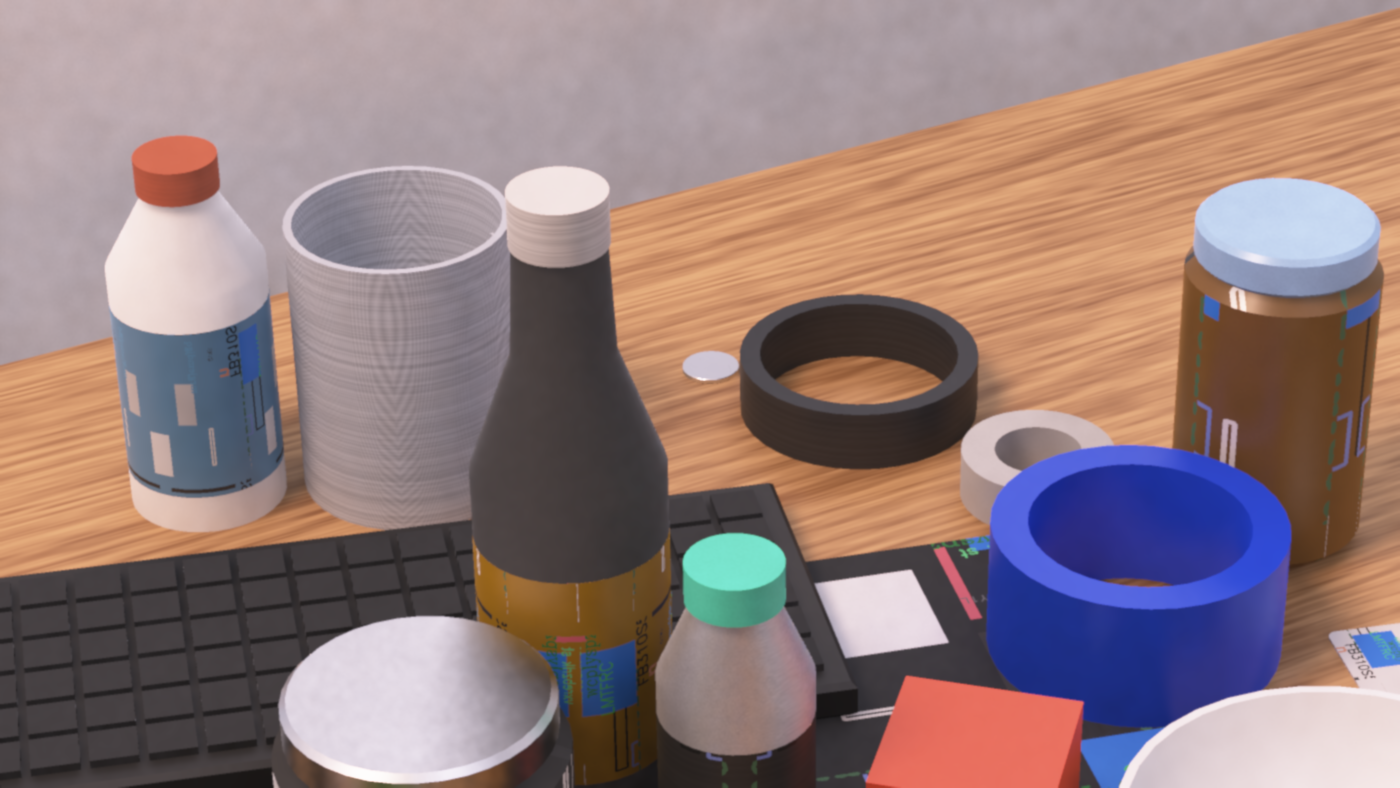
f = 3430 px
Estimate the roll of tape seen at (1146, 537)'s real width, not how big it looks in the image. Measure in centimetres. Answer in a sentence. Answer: The physical width of the roll of tape seen at (1146, 537) comes out to 10 cm.
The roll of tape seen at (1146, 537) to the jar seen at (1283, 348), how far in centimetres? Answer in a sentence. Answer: The distance separating the roll of tape seen at (1146, 537) and the jar seen at (1283, 348) is roughly 9 cm.
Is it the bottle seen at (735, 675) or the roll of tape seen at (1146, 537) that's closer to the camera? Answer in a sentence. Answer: Between the bottle seen at (735, 675) and the roll of tape seen at (1146, 537), the one that comes first in depth is the bottle.
